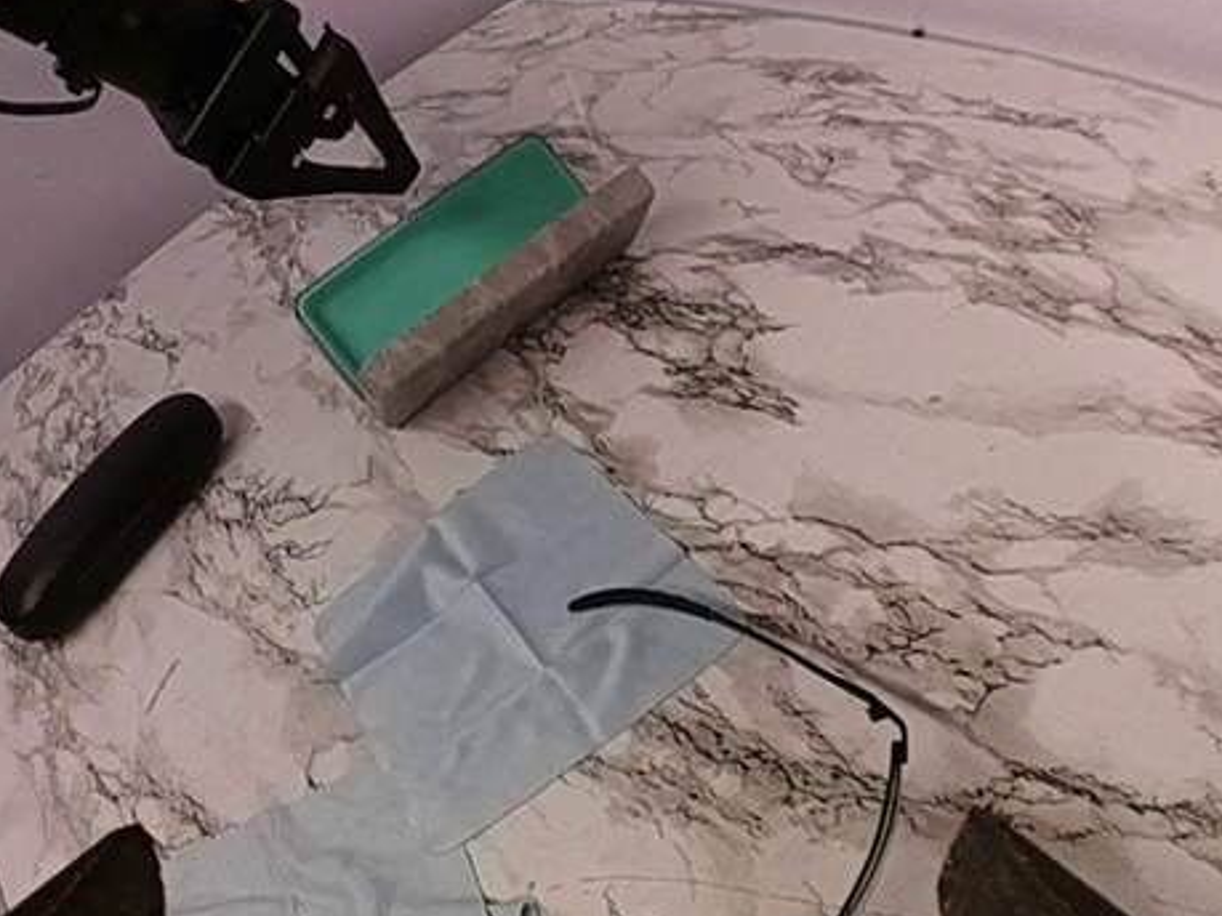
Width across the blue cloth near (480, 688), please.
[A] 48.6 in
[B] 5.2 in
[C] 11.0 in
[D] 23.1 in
B
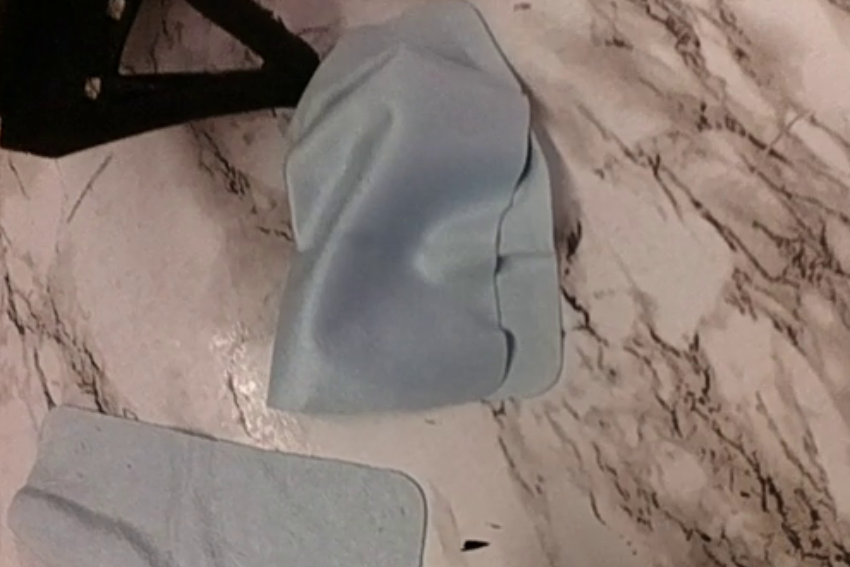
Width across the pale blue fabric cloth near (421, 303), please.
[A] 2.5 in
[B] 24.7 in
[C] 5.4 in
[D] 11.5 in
A
